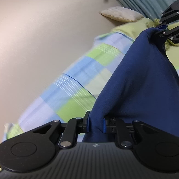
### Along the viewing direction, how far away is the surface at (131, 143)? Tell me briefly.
Relative to the camera, the surface at (131, 143) sits at a depth of 2.2 inches.

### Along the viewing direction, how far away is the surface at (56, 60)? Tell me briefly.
Relative to the camera, the surface at (56, 60) sits at a depth of 27.5 inches.

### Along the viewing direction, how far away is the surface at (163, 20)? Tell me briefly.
Relative to the camera, the surface at (163, 20) sits at a depth of 6.0 inches.

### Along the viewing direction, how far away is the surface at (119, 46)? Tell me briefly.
Relative to the camera, the surface at (119, 46) sits at a depth of 22.9 inches.

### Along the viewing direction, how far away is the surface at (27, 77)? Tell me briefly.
Relative to the camera, the surface at (27, 77) sits at a depth of 23.6 inches.

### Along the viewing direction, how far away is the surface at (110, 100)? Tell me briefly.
Relative to the camera, the surface at (110, 100) sits at a depth of 4.8 inches.

